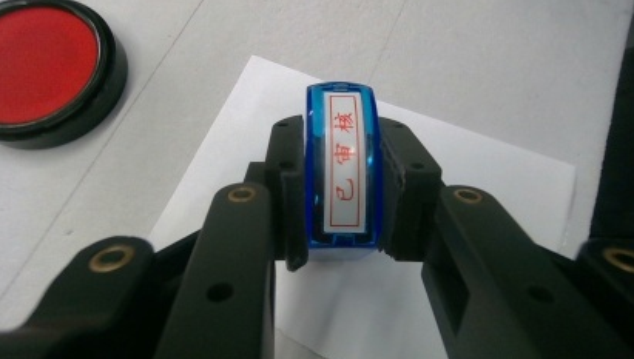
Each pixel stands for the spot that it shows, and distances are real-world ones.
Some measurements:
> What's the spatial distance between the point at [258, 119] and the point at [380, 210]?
7.6 cm
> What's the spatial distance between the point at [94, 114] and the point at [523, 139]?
18.4 cm
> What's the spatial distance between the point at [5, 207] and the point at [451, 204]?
16.4 cm
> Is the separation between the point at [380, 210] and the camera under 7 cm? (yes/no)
no
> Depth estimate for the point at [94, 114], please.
13.7 cm
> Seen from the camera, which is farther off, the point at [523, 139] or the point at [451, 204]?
the point at [523, 139]
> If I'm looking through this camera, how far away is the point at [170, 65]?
15.1 cm
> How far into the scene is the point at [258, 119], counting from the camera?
14.5 cm
